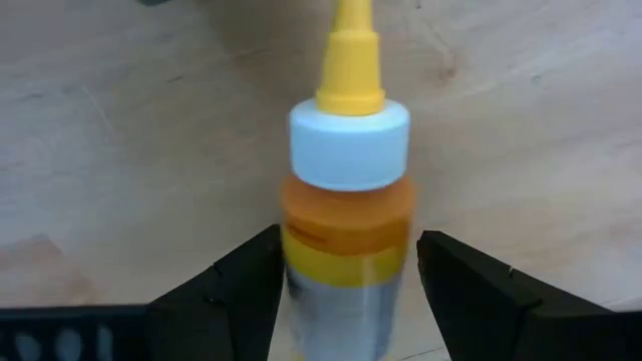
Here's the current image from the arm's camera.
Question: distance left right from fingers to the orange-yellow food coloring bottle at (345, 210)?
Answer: Left 0.5 cm.

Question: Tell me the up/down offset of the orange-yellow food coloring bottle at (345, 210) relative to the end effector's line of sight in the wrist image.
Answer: Up 2.3 cm.

